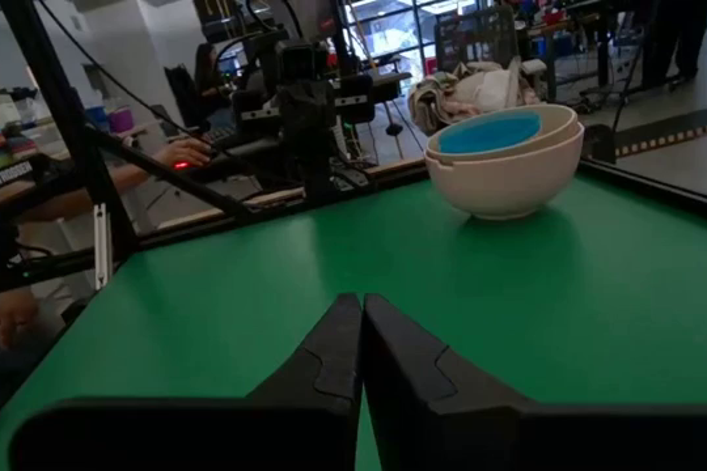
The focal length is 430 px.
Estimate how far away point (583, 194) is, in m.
0.532
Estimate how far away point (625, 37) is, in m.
3.716
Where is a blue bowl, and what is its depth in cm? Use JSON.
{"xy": [494, 132], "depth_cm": 55.8}
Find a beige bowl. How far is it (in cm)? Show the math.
Location: (496, 189)
Endpoints: (443, 193), (576, 165)
Span in pixels = √((576 - 443)² + (193 - 165)²) = 136 px
Real span ≈ 14.9 cm
Depth = focal length · real span / span in pixels = 430 · 14.9 / 136 = 47.1 cm
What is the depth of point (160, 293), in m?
0.584
